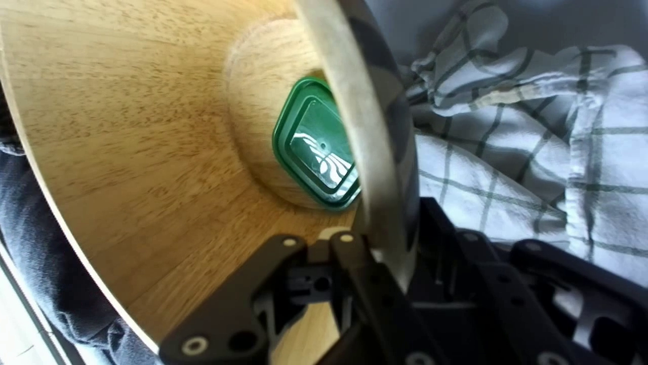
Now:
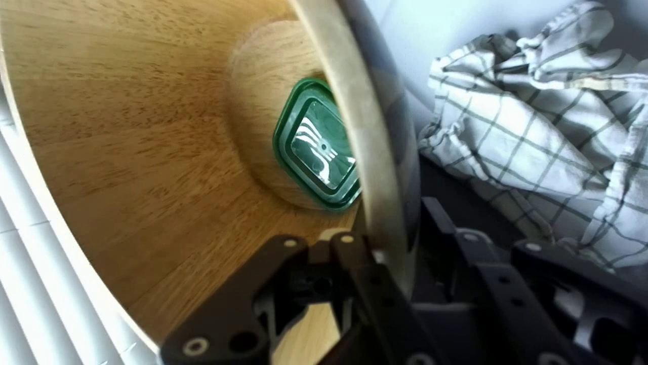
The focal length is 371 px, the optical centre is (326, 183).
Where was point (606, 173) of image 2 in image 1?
[560, 205]
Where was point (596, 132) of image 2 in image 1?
[532, 153]
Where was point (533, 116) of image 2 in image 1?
[449, 152]
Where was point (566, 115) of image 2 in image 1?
[489, 141]
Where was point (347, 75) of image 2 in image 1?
moved
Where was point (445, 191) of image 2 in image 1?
hidden
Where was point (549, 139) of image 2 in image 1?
[475, 175]
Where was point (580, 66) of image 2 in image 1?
[482, 79]
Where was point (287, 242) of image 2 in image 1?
on the gripper
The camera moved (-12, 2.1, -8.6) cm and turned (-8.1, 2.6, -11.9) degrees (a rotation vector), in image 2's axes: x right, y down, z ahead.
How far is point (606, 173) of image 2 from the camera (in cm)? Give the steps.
In image 1: (560, 205)
Lens distortion: small
With the camera's turn undone = (560, 205) rotated by (8.1, -2.6, 11.9) degrees = (532, 198)
Disparity in x = 532 − 606 = -74 px
Pixels from centre = 532 − 326 = 206 px
Depth = (focal length × move right − pixels from centre × move ahead) / disparity = (371 × (-12) − 206 × (-8.6)) / (-74) = (-4452 − (-1771.6)) / (-74) = -2680.4 / (-74) = 36.2 cm
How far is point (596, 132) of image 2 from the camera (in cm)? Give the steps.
In image 1: (532, 153)
Lens distortion: small
With the camera's turn undone = (532, 153) rotated by (8.1, -2.6, 11.9) degrees = (520, 142)
Disparity in x = 520 − 596 = -76 px
Pixels from centre = 520 − 326 = 194 px
Depth = (focal length × move right − pixels from centre × move ahead) / disparity = (371 × (-12) − 194 × (-8.6)) / (-76) = (-4452 − (-1668.4)) / (-76) = -2783.6 / (-76) = 36.6 cm
